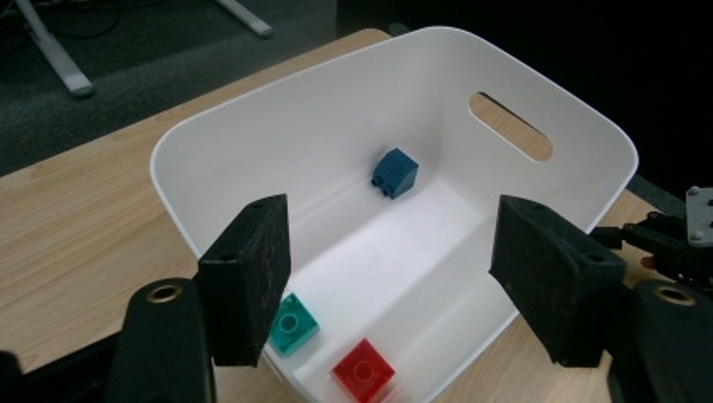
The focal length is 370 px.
Question: Estimate how far from the lens the red brick at (362, 368) is. (in metres) A rough figure will do. Just the number.
Answer: 0.26

Question: Estimate how far from the lens the teal brick at (293, 323) is. (in metres) A rough figure will do. Just the number.
Answer: 0.27

Question: Estimate how far from the lens the dark blue brick at (396, 173) is. (in metres) A rough figure will do. Just the number.
Answer: 0.35

Question: Estimate how far from the lens the surface at (219, 31) is. (in metres) A rough figure will do. Just the number.
Answer: 1.62

